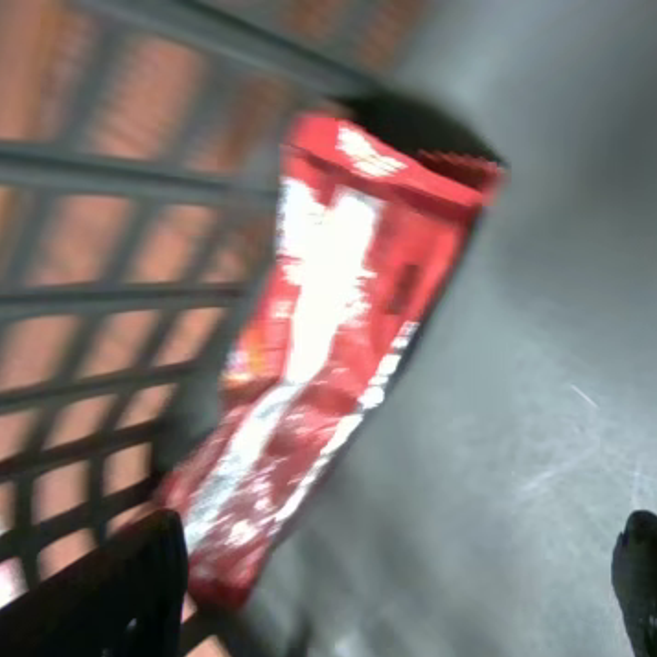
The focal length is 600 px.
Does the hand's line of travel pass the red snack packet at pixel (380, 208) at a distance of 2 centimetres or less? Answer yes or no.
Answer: no
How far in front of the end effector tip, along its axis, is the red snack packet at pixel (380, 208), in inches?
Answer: 3.0 inches
